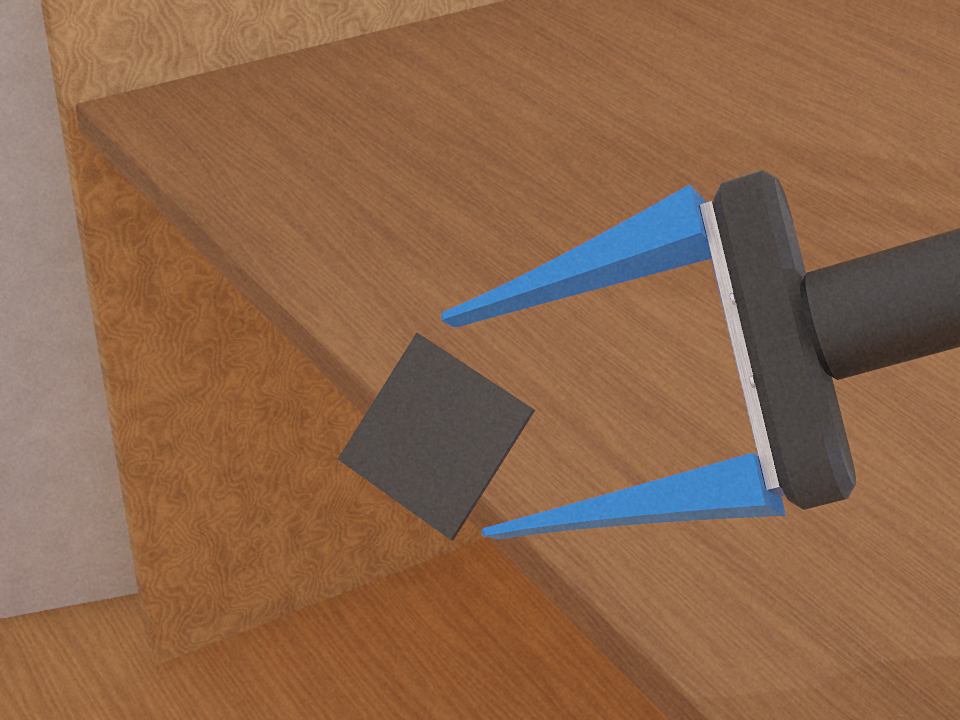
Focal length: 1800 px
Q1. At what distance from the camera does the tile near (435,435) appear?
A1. Approximately 29.5 in.

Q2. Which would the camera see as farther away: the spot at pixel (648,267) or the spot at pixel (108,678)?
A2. The spot at pixel (108,678).

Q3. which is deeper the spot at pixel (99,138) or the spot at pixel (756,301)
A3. The spot at pixel (99,138).

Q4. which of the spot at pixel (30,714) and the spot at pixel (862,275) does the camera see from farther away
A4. The spot at pixel (30,714).

